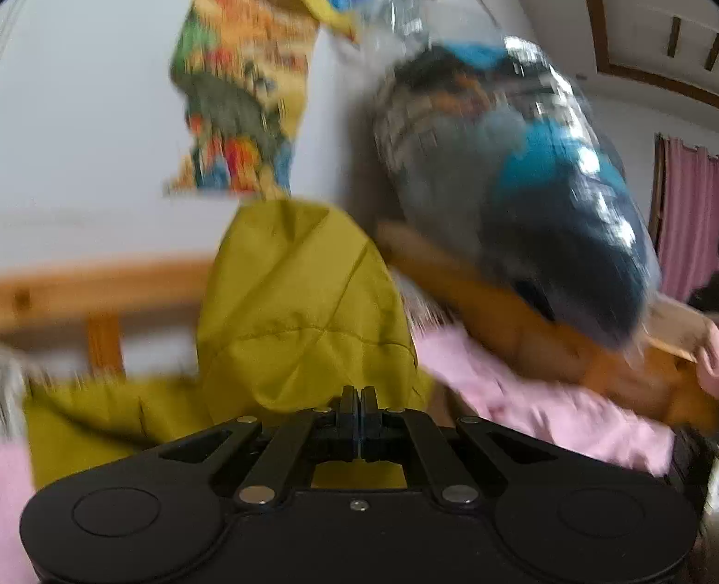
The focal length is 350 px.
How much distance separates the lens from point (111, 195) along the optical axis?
368 millimetres

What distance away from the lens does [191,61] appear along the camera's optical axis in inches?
15.17

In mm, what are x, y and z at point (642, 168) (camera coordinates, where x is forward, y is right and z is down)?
(1742, 2006, -917)

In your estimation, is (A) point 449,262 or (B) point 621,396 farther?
(A) point 449,262

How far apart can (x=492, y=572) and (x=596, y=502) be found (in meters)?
0.028

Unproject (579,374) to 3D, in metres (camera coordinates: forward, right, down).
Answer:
(0.495, 0.375, 0.135)

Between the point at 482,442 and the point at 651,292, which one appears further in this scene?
the point at 651,292

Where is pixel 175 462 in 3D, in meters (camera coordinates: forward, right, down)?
(0.064, -0.042, 0.038)

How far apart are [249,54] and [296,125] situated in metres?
0.163

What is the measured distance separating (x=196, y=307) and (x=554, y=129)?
591mm

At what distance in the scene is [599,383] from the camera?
0.464 metres

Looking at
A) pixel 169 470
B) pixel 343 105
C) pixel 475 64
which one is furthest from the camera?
pixel 343 105

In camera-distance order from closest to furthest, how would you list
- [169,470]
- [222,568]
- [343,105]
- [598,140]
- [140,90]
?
[222,568] < [169,470] < [140,90] < [598,140] < [343,105]

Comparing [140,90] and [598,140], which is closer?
[140,90]

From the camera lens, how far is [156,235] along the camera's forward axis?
43.8 cm

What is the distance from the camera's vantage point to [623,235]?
0.368 metres

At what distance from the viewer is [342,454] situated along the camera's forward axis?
0.103 m

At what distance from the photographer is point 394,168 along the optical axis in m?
0.584

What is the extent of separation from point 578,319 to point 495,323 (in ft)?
0.559

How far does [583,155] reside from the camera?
15.78 inches

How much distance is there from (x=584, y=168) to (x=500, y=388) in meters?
0.348

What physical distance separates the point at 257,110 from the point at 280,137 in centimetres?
6.9

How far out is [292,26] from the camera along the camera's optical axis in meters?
0.486
